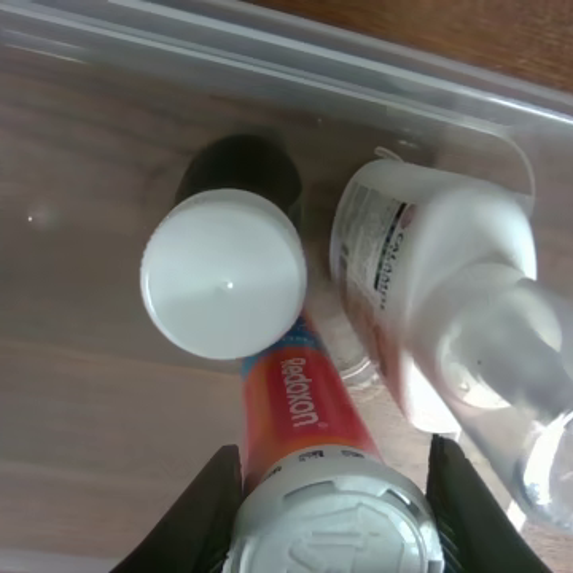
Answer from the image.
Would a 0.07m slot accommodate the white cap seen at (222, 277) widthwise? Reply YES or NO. YES.
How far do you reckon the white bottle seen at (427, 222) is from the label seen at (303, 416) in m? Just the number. 0.051
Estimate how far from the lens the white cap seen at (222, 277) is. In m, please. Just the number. 0.092
